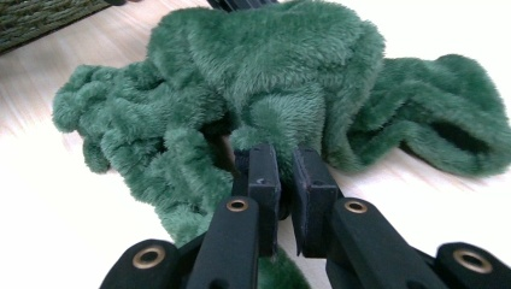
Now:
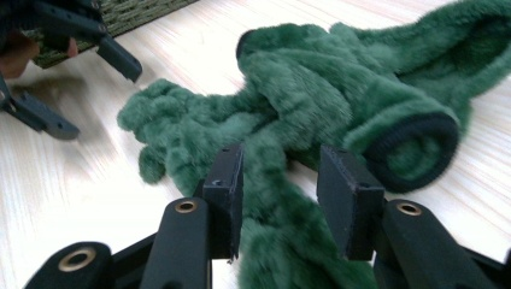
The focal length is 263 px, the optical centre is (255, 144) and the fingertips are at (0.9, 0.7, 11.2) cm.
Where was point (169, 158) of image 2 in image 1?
[104, 141]
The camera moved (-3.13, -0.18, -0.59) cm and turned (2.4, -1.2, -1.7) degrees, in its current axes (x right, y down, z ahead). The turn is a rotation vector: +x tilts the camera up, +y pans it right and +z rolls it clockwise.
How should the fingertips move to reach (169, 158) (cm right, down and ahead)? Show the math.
Match in image 1: (104, 141)
Lens distortion: small
Corrected for the turn = (104, 141) rotated by (-2.4, 1.2, 1.7) degrees = (111, 148)
Parallax in x = 111 - 169 = -58 px
Pixels from centre = 111 - 255 = -144 px
Depth = (focal length * move right - pixels from centre * move ahead) / parallax = (263 * (-3.13) - (-144) * (-0.59)) / (-58) = (-823.19 - 84.96) / (-58) = -908.15 / (-58) = 15.7 cm
Right of the camera = (x - centre x) * depth / focal length = (169 - 255) * 15.7 / 263 = -5.1 cm
Down from the camera = (y - centre y) * depth / focal length = (158 - 144) * 15.7 / 263 = 0.8 cm
Offset = (right, down, depth) - fingertips = (-5.1, 0.8, 15.7) - (0.9, 0.7, 11.2) = (-6.0, 0.1, 4.5) cm
Between the fingers? no
